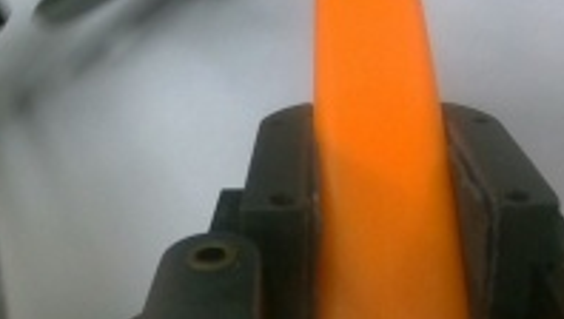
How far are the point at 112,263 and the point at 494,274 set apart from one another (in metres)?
0.175

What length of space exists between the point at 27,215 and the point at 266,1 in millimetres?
137

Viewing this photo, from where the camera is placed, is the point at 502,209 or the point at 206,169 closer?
the point at 502,209

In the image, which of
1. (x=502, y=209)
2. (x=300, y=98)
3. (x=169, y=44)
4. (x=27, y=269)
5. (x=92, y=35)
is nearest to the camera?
(x=502, y=209)

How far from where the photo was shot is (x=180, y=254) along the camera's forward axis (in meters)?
0.072

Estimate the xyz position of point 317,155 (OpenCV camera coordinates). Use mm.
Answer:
(5, -1, 93)

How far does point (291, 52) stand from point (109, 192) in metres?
0.090

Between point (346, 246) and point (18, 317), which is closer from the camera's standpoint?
point (346, 246)

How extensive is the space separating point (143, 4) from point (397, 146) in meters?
0.262

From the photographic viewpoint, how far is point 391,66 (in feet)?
0.303

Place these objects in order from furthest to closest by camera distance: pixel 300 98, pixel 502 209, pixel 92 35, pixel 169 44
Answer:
pixel 92 35, pixel 169 44, pixel 300 98, pixel 502 209

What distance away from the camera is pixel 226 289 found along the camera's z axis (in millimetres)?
66

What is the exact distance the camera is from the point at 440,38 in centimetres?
20.8

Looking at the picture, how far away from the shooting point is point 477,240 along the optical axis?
0.255 feet

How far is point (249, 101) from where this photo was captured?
0.781 feet

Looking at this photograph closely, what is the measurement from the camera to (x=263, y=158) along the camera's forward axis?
0.293 ft

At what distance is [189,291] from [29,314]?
190 millimetres

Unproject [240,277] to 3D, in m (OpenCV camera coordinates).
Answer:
(-0.004, 0.013, 0.067)

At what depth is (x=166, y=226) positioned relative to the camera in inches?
8.75

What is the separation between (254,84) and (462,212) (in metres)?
0.167

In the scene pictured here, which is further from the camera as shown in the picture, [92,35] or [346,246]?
[92,35]

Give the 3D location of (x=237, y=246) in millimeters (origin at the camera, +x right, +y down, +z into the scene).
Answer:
(-5, 10, 73)

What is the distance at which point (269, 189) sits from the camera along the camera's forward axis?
80 millimetres
